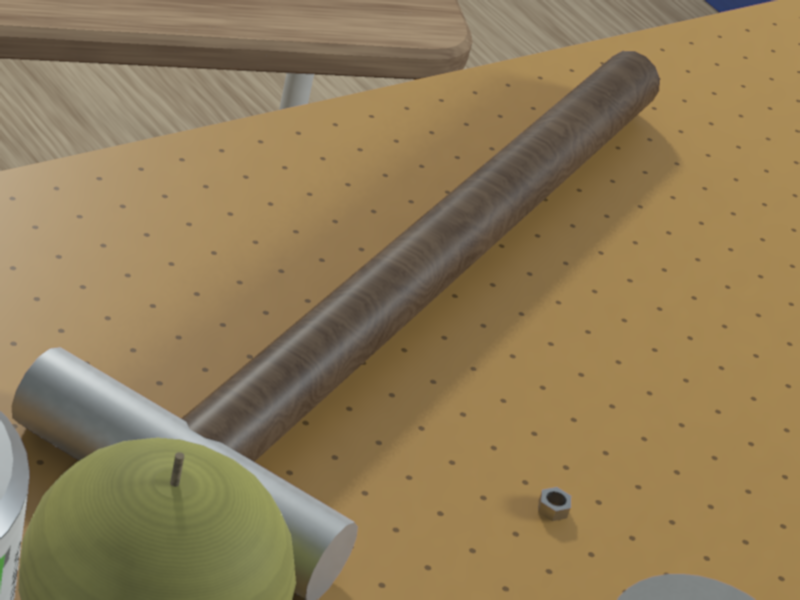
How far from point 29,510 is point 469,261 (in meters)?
0.194

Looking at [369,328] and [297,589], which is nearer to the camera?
[297,589]

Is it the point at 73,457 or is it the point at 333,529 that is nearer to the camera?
the point at 333,529

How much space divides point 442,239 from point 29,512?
184mm

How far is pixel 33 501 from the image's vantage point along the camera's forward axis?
24.59 inches

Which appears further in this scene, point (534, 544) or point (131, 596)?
point (534, 544)

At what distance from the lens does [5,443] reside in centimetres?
48.5

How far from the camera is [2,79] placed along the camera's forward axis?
90.67 inches

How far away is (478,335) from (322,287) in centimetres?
5.7

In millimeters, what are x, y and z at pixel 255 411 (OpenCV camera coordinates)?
(-44, 34, 640)

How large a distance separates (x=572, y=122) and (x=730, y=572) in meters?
0.212

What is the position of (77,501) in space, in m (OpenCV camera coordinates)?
(-0.084, 0.053, 0.543)

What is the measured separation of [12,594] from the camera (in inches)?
19.57

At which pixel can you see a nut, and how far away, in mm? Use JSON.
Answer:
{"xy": [555, 498], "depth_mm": 669}

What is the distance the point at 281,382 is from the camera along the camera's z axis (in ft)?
2.137

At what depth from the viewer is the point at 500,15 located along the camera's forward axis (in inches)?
103.52

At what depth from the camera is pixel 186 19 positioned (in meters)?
1.610

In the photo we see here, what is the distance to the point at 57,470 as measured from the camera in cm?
63.7
